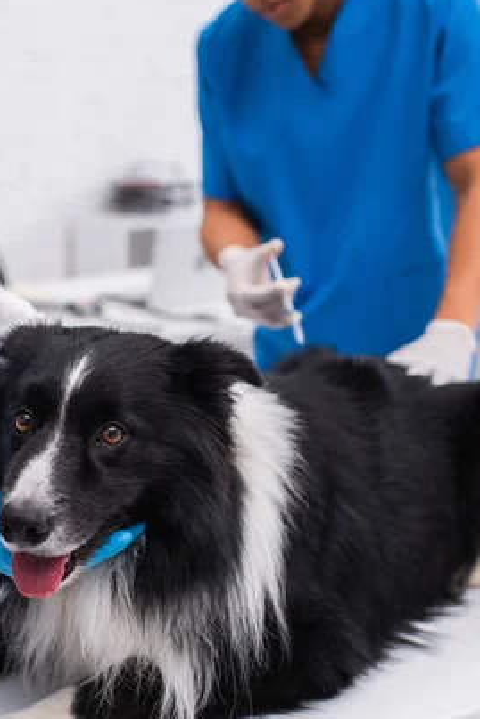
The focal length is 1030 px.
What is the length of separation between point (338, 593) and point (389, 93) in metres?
1.01

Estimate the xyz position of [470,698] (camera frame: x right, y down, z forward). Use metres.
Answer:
(0.26, 0.39, 1.19)

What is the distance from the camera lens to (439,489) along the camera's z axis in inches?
61.0

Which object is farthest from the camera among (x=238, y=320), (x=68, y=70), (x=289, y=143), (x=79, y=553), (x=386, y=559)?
(x=68, y=70)

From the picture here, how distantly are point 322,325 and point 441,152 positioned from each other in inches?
15.8

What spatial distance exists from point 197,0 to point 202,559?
483 cm

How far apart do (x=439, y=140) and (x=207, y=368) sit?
0.90 m

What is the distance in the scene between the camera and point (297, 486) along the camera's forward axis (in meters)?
1.31

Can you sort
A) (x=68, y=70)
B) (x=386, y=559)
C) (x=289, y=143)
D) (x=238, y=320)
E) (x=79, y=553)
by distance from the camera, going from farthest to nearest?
(x=68, y=70), (x=238, y=320), (x=289, y=143), (x=386, y=559), (x=79, y=553)

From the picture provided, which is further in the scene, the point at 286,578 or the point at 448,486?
the point at 448,486

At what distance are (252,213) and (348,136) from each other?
32 cm

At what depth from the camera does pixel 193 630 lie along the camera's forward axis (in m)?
1.20

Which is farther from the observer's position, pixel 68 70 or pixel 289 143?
pixel 68 70

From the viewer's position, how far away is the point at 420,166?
6.35 feet

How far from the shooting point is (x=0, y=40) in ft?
15.9

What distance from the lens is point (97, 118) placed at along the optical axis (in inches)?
208

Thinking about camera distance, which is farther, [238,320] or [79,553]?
[238,320]

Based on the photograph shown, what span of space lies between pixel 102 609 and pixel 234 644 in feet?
0.52

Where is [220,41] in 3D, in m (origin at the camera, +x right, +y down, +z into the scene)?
(-0.04, -0.64, 2.06)

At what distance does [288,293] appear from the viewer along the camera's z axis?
1842 mm

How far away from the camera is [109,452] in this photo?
1.16m

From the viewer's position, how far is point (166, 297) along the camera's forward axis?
3.20 m

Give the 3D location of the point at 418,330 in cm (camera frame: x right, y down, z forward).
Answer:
(35, -6, 205)
